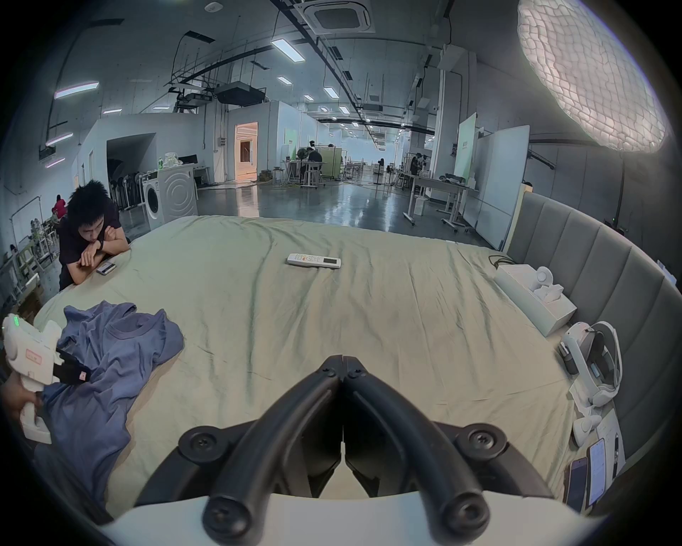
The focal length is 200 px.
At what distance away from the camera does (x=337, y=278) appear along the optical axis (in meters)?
0.529

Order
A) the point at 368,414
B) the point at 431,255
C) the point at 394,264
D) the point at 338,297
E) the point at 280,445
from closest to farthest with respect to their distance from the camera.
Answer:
the point at 280,445
the point at 368,414
the point at 338,297
the point at 394,264
the point at 431,255

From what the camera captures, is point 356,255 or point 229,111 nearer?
point 356,255

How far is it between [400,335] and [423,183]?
9.785ft

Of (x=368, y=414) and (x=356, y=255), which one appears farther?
(x=356, y=255)

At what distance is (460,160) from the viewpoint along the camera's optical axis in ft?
10.417

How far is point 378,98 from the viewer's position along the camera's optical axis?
17.159 feet

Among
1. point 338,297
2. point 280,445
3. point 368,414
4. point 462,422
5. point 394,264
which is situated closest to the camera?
point 280,445

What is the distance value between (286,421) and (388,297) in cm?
44.1

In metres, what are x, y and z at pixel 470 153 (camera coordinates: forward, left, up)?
(2.744, -2.328, 2.159)

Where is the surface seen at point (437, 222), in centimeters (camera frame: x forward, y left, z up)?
(322.0, -168.2, 89.1)

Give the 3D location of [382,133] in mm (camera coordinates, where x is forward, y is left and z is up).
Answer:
(5493, -1338, 4540)

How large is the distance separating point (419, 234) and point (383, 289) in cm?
226.2

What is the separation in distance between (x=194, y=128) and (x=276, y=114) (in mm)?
3062

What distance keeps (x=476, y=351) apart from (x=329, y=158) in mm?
6740

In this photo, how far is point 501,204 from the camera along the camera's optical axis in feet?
7.024

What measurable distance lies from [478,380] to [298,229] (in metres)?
0.807

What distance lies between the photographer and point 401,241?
2.687 feet

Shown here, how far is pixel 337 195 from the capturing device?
173.57 inches

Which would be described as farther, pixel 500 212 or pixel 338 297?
pixel 500 212

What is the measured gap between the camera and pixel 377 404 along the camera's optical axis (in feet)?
0.214

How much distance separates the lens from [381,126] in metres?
5.404

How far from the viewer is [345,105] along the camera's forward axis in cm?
548.2
